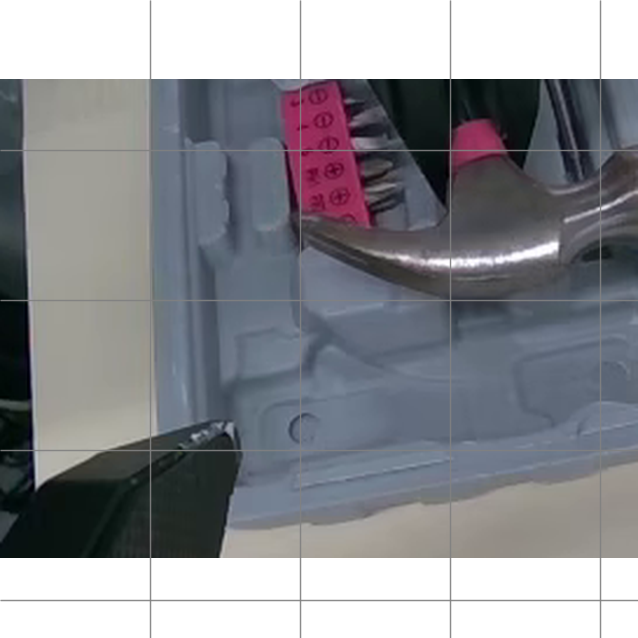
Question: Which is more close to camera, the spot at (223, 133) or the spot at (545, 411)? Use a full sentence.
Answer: Of the spot at (545, 411) and the spot at (223, 133), the one nearer the lens is the spot at (545, 411).

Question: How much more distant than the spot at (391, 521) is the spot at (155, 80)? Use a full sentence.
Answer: The difference in camera distance, the spot at (155, 80) minus the spot at (391, 521), is 2.0 in.

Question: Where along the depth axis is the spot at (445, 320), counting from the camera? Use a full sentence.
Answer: From the lens, the spot at (445, 320) is about 8.1 in away.

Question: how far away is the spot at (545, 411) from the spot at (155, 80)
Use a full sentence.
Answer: A straight line from the spot at (155, 80) to the spot at (545, 411) would be 5.3 in long.

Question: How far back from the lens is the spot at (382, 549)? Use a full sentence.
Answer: The scene depth at the spot at (382, 549) is 7.7 in.

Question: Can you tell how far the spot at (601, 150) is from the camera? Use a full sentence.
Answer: The camera sees the spot at (601, 150) at a depth of 8.2 in.

